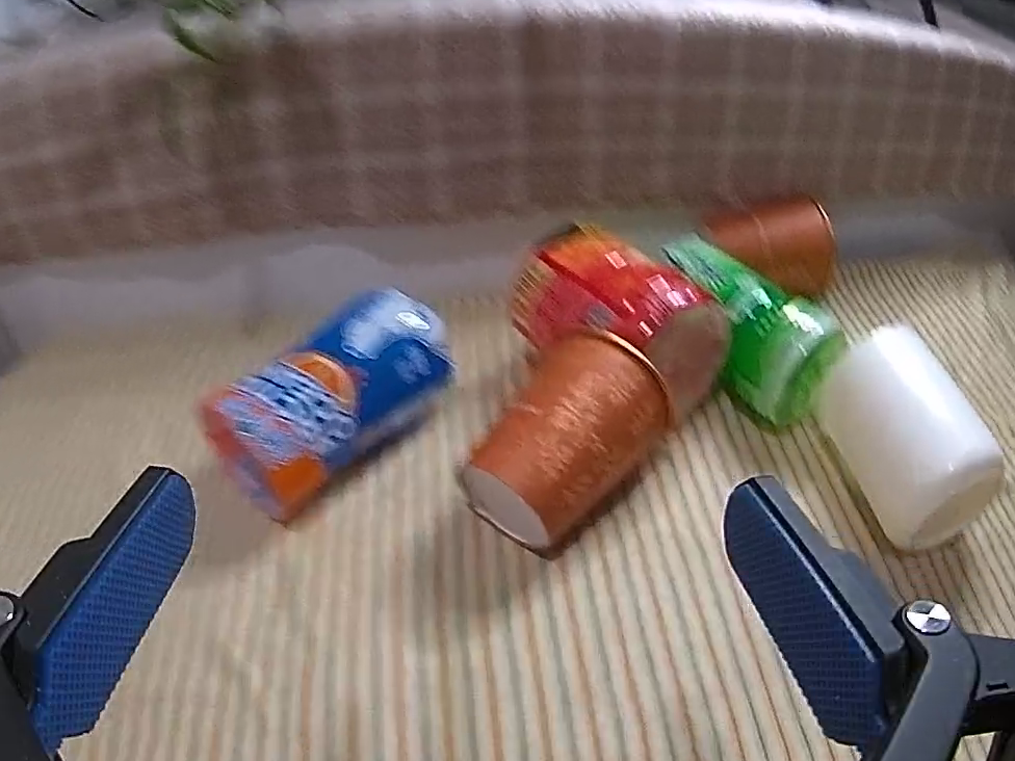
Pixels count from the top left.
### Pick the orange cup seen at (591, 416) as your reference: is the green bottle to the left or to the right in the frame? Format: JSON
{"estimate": "right"}

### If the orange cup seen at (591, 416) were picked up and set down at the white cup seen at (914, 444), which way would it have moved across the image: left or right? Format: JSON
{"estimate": "right"}

